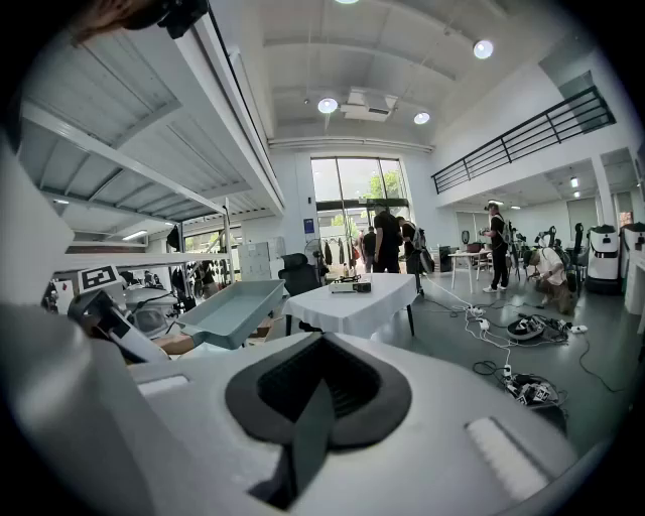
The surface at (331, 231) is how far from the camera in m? 4.71
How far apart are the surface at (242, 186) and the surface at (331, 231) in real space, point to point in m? 2.87
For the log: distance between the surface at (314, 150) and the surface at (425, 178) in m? 4.14
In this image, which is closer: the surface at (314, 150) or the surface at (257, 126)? surface at (257, 126)
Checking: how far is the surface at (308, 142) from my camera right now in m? 4.06
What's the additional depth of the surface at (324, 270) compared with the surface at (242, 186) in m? 1.86
